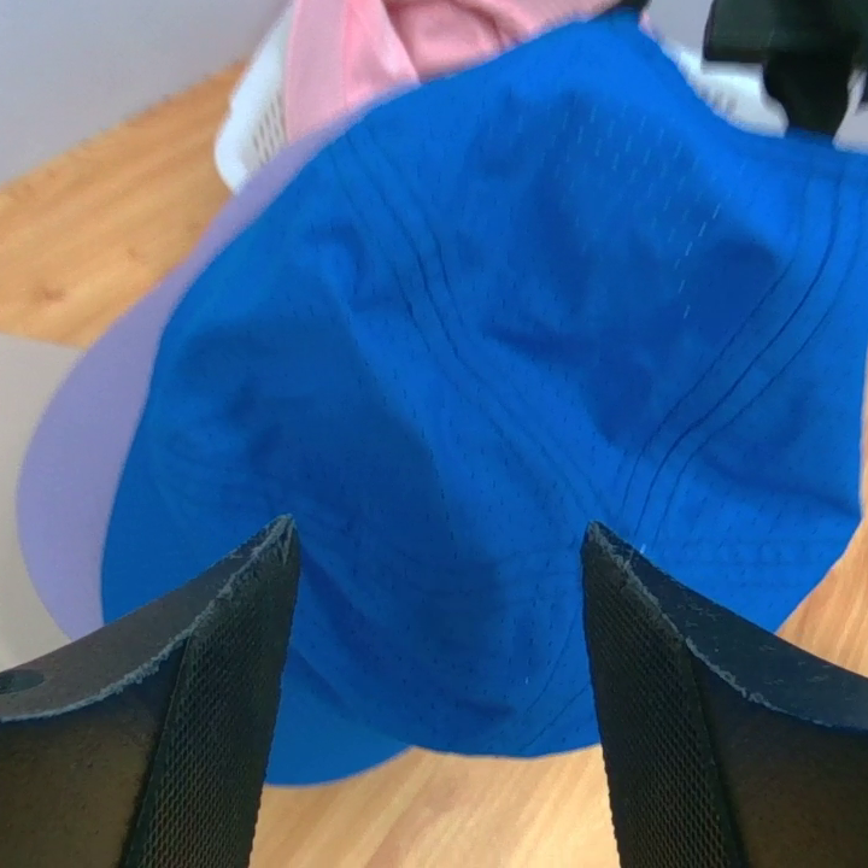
Operator: How far left/right must the TCP travel to sit in line with the white basket located at (251, 136)? A rough figure will do.
Robot: left: 0.11 m
Operator: how far away is the white basket located at (251, 136) from the camera in this shot
A rough figure will do.
Robot: 0.43 m
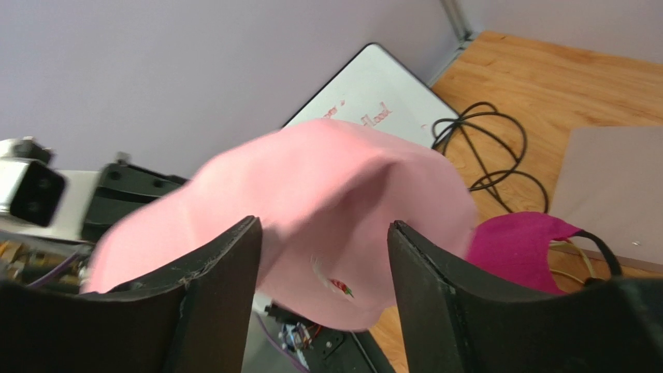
Operator: how far away is the pink hat located at (328, 177) from the camera in this shot
A rough figure will do.
Robot: 0.15 m
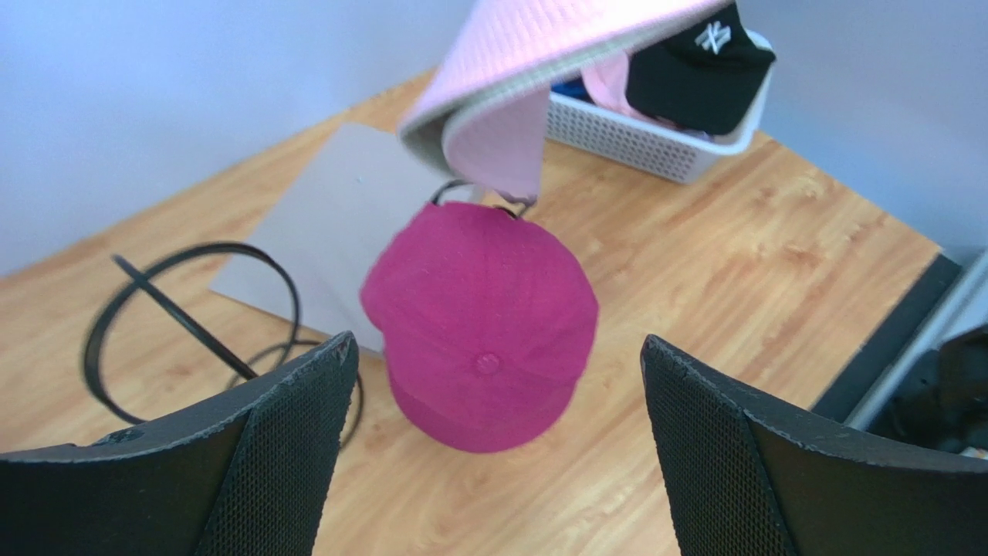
Operator: how far away is the cap located at (478, 300) from the camera in this shot
A rough figure will do.
Robot: 0.31 m
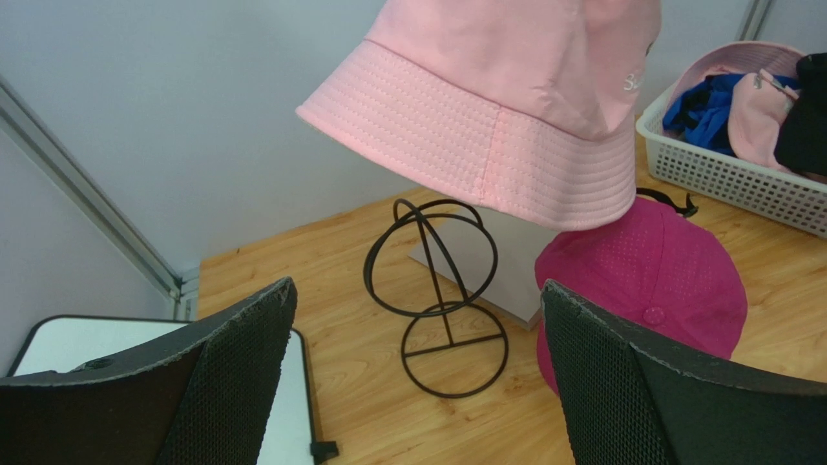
Operator: how far away is the pink hat located at (478, 97) from the camera in this shot
A rough figure will do.
Robot: 0.23 m
